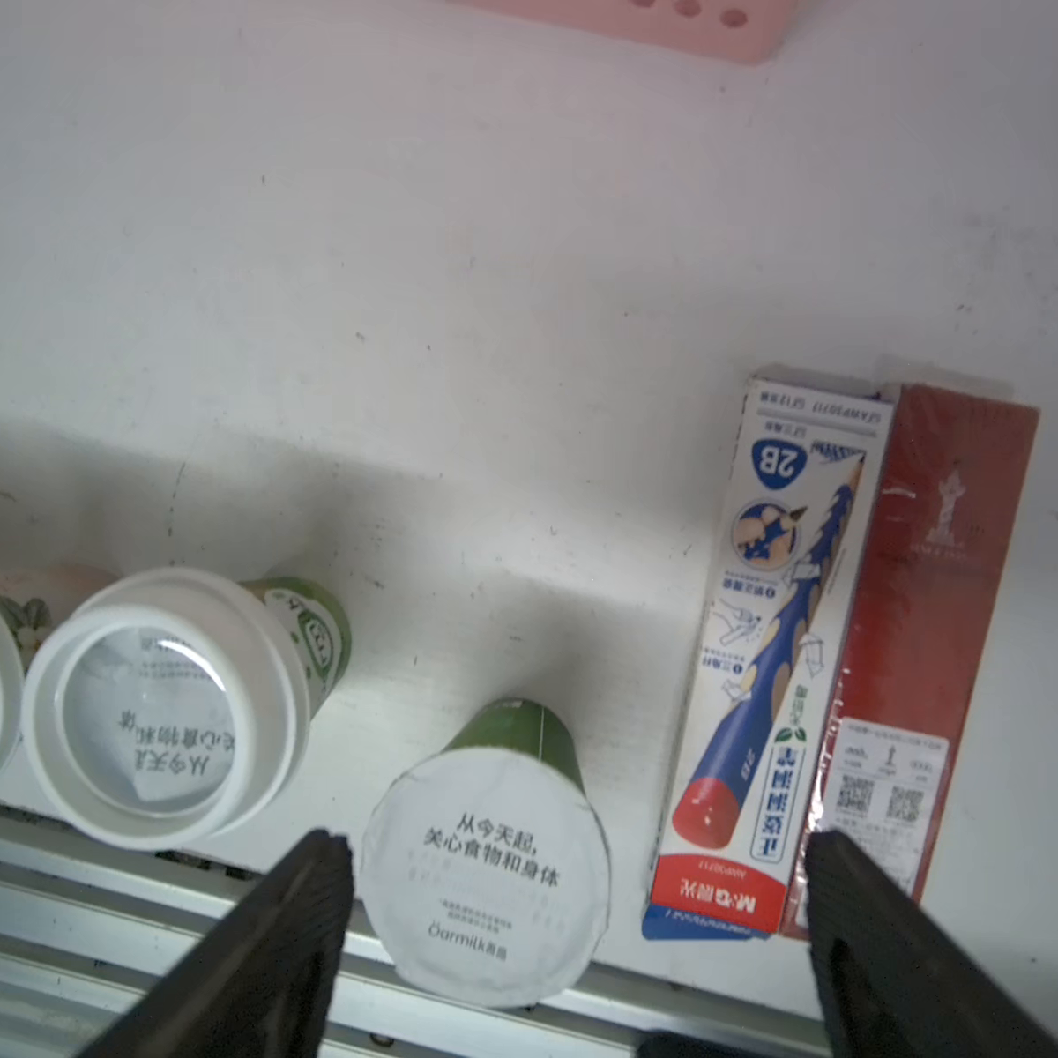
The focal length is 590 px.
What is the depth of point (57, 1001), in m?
0.245
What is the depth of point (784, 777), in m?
0.211
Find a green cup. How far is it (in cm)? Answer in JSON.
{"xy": [486, 879], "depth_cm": 15.2}
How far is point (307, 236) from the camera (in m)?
0.217
